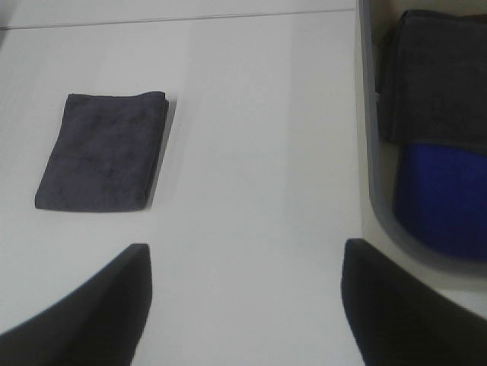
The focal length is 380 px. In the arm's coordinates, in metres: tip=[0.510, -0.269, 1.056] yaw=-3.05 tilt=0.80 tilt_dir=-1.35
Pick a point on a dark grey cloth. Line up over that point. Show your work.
Dark grey cloth: pixel (434, 76)
Going straight down, the gripper lands at: (272, 323)
Error right in the picture ≈ 0.203 m
Error up in the picture ≈ 0.272 m
Picture right, in the arm's axes = (cos(yaw), sin(yaw)) = (cos(-3.05), sin(-3.05)) = (-0.996, -0.091)
Picture up, in the arm's axes = (-sin(yaw), cos(yaw)) = (0.091, -0.996)
Move = error right · picture right + error up · picture up = 0.203 · (-0.996, -0.091) + 0.272 · (0.091, -0.996) = (-0.177, -0.289) m
Goal = tip + move = (0.510, -0.269) + (-0.177, -0.289) = (0.333, -0.558) m
Distance to move = √((-0.177)² + (-0.289)²) = 0.339 m
Lined up before moving (within 0.02 m)? 0.339 ≥ 0.02, so no
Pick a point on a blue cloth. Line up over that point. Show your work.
Blue cloth: pixel (441, 191)
Going straight down, the gripper lands at: (272, 323)
Error right in the picture ≈ 0.184 m
Error up in the picture ≈ 0.128 m
Picture right, in the arm's axes = (cos(yaw), sin(yaw)) = (cos(-3.05), sin(-3.05)) = (-0.996, -0.091)
Picture up, in the arm's axes = (-sin(yaw), cos(yaw)) = (0.091, -0.996)
Move = error right · picture right + error up · picture up = 0.184 · (-0.996, -0.091) + 0.128 · (0.091, -0.996) = (-0.172, -0.144) m
Goal = tip + move = (0.510, -0.269) + (-0.172, -0.144) = (0.338, -0.413) m
Distance to move = √((-0.172)² + (-0.144)²) = 0.224 m
Lined up before moving (within 0.02 m)? 0.224 ≥ 0.02, so no
